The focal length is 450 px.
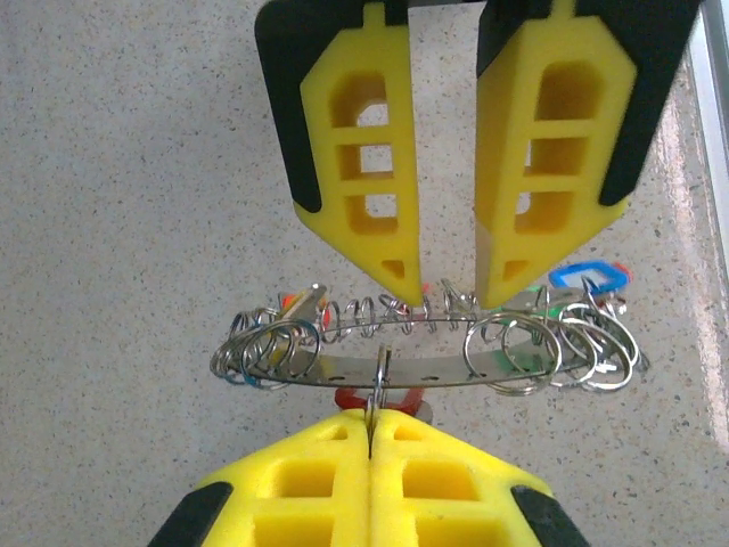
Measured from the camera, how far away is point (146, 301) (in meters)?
0.402

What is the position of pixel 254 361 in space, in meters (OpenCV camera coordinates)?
(-0.030, 0.024, 0.119)

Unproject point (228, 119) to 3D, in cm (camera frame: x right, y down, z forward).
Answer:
(-11.3, -12.8, 36.8)

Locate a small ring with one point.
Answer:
(378, 388)

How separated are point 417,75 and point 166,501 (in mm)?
425

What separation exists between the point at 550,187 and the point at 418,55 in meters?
0.272

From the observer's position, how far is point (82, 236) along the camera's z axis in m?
0.424

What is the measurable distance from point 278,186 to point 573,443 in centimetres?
28.6

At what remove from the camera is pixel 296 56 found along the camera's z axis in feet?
0.244

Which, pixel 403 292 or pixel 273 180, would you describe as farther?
pixel 273 180

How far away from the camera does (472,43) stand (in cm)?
30.6

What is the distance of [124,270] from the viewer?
40.9cm

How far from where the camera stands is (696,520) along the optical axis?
276 millimetres

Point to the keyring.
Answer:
(444, 367)

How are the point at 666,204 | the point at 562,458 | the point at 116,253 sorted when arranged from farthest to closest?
the point at 116,253, the point at 562,458, the point at 666,204

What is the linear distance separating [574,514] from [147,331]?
374 mm

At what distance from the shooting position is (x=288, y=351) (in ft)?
0.383

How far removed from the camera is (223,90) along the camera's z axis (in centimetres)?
36.9

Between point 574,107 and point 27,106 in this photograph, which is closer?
point 574,107
